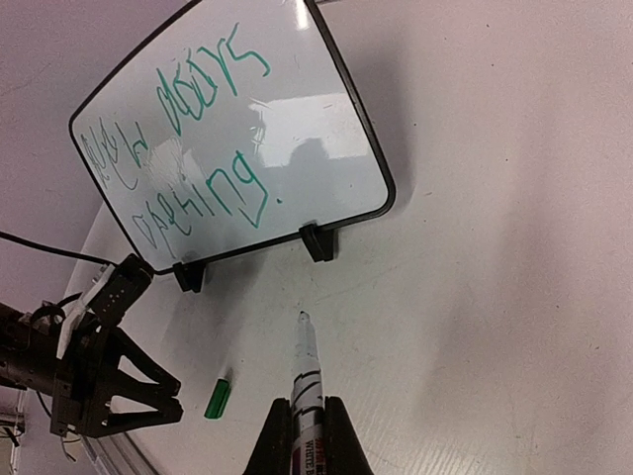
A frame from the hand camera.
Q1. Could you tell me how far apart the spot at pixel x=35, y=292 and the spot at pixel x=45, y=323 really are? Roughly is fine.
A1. about 49 centimetres

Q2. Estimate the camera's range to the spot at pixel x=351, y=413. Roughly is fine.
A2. about 23 centimetres

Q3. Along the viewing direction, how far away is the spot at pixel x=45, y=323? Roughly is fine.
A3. about 21 centimetres

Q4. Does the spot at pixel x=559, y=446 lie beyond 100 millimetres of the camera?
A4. yep

